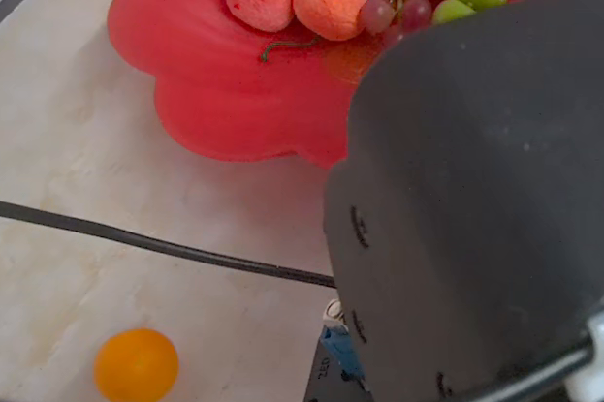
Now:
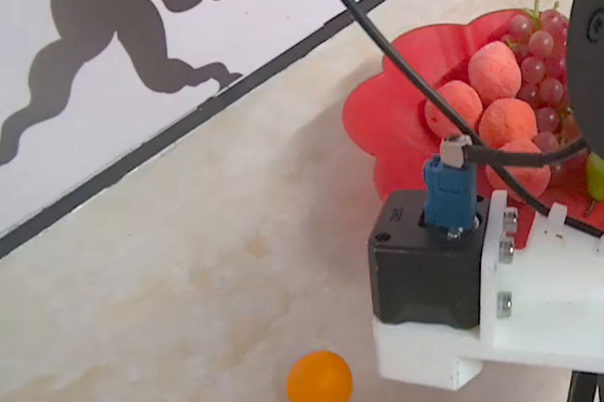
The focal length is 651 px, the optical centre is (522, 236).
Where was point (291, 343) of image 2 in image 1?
[106, 319]
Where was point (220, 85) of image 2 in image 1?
out of view
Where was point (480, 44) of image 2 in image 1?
out of view
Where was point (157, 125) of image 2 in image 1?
out of view
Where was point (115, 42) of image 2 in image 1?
out of view
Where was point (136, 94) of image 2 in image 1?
out of view
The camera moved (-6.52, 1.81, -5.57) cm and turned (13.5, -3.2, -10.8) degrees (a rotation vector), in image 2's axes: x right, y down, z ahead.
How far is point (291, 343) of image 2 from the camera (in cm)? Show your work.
Match in image 1: (106, 319)
Lens distortion: small, but non-square pixels can throw off triangulation
Depth by eye ≈ 37.3 cm
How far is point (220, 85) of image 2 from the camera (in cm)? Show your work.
Match in image 1: out of view, so can't triangulate
Depth by eye ≈ 54.3 cm
